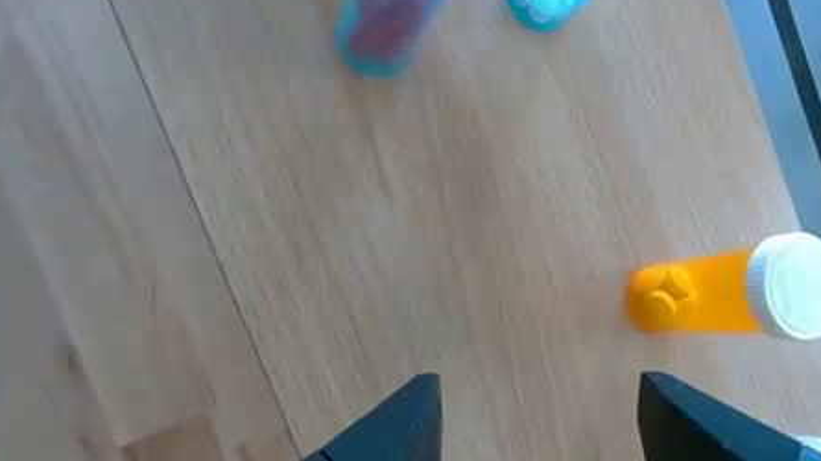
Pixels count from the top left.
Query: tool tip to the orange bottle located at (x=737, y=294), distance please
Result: 0.070 meters
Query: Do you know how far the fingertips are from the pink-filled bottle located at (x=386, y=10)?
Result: 0.098 meters
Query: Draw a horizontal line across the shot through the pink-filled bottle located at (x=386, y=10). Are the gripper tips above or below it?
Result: below
